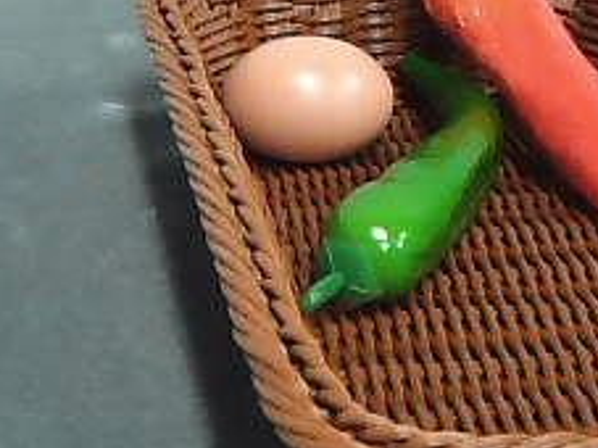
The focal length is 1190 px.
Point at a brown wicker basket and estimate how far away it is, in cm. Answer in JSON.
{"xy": [586, 407], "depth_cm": 31.8}
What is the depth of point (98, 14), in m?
0.586
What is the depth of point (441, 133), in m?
0.395
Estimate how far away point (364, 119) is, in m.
0.417
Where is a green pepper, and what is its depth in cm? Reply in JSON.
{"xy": [393, 230], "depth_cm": 33.6}
